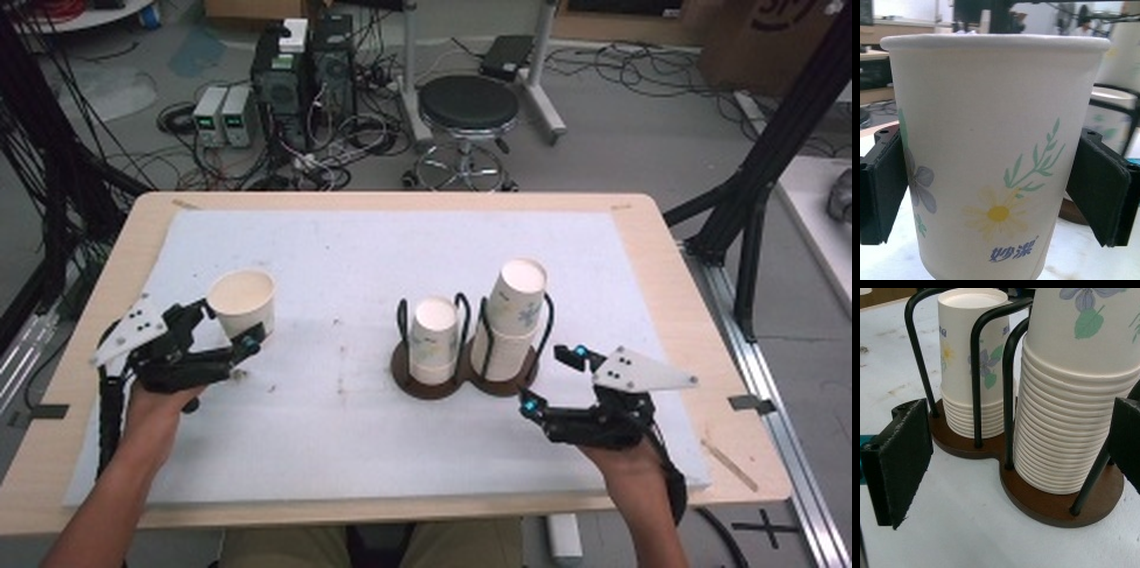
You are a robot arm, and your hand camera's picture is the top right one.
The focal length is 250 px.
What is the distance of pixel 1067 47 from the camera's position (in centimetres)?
6.2

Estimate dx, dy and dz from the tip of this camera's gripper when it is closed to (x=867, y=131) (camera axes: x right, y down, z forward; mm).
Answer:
(-231, -23, 313)

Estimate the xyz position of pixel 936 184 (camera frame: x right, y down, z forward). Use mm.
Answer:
(-19, 14, 74)

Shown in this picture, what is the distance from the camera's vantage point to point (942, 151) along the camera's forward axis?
69 millimetres

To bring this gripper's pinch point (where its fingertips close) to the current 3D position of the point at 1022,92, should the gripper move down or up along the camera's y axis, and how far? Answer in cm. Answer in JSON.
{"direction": "up", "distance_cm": 1.9}

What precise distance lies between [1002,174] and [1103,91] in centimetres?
24.9

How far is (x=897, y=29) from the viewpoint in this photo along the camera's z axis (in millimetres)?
2453

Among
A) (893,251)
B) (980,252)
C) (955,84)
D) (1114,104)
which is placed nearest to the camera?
(955,84)

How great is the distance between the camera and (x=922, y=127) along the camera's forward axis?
6.9 cm

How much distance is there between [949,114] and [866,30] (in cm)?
265.8

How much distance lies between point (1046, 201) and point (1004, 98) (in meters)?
0.038

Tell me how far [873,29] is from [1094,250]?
2640mm

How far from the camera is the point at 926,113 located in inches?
2.61

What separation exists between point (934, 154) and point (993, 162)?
17mm

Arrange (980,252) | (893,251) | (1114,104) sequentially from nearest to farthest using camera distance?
(980,252) → (893,251) → (1114,104)

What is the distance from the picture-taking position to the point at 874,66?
2.470 meters

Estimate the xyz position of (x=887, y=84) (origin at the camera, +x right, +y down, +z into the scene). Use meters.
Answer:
(-1.248, -0.617, 2.659)

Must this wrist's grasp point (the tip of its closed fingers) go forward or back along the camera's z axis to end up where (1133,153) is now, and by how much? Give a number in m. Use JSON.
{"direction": "forward", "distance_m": 0.376}

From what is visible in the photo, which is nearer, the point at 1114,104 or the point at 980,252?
the point at 980,252

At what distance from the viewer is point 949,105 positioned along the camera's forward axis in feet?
0.206

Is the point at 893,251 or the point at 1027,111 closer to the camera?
the point at 1027,111

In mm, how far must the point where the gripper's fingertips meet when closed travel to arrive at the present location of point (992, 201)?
42

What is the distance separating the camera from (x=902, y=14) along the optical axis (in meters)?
2.582

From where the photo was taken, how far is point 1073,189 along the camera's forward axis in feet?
0.318

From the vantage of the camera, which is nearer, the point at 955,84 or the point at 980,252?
the point at 955,84

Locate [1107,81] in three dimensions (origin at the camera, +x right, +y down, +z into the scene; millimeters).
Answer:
(133, -74, 339)
